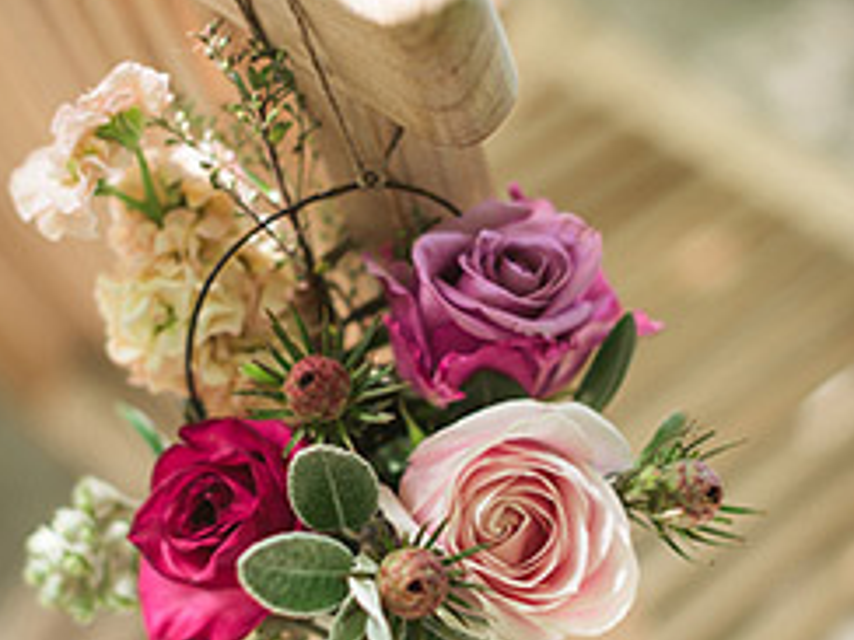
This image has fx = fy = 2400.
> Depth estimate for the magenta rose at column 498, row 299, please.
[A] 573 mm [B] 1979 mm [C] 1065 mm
[A] 573 mm
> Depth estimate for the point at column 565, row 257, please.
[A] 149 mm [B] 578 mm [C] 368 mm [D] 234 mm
[B] 578 mm
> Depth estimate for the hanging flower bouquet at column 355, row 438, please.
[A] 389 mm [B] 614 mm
[B] 614 mm
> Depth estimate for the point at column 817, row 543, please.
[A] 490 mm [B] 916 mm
[B] 916 mm
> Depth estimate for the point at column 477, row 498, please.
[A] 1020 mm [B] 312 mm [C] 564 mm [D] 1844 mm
[C] 564 mm
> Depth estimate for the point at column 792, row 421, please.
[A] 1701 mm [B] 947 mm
[B] 947 mm
